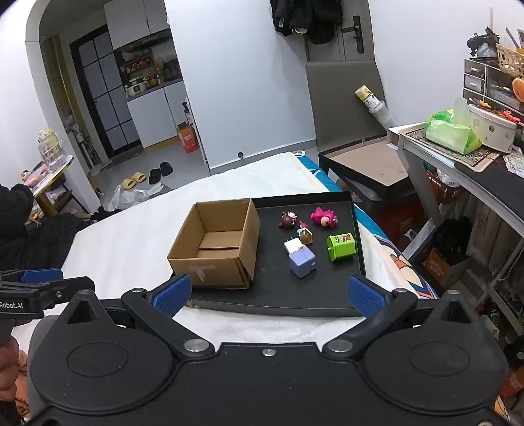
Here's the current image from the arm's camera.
1. How far from the open cardboard box @ (218, 249) is the white charger plug @ (292, 245)?
about 188 millimeters
2. How far from the grey chair @ (347, 108) is the green cube @ (341, 246)?
about 757 millimeters
3. How far from the green tissue pack @ (454, 133) is the lilac cube @ (302, 262)?
about 396 millimeters
4. How far from the black tray @ (295, 305) is the cluttered desk @ (458, 164)?
about 407 millimeters
5. From the camera's point of view, is the grey chair @ (347, 108) or the open cardboard box @ (218, 249) farther away?
the grey chair
6. Of the two, the black tray @ (295, 305) and the cluttered desk @ (458, 164), which one is farther back?
the black tray
